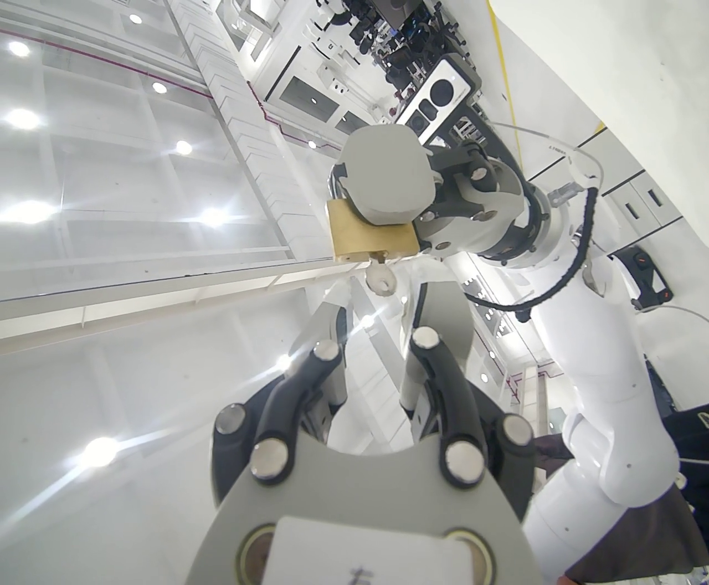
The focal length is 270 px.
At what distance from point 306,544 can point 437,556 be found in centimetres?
2.6

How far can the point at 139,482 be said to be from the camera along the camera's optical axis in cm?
189.8

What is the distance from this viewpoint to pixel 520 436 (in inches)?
2.91

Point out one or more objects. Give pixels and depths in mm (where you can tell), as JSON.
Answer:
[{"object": "small silver key", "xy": [382, 279]}, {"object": "brass padlock", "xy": [370, 235], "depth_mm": 146}]

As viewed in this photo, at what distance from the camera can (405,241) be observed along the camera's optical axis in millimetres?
150

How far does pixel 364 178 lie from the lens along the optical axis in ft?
0.462

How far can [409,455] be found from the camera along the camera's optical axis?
0.217 feet

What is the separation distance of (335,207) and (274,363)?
10.790 ft

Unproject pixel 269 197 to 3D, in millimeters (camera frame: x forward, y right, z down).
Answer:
(3917, -1337, -1233)

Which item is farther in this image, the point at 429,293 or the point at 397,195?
the point at 397,195

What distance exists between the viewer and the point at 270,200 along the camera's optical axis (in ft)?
12.827

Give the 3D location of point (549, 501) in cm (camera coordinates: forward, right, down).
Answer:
(32.4, 24.4, 28.5)

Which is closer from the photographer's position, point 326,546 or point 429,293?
point 326,546

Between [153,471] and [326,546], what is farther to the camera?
[153,471]

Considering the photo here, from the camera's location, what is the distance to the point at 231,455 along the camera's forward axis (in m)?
0.072

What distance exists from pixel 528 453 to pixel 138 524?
3001mm

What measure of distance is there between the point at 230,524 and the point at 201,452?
2957mm

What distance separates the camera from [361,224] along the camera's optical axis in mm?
147
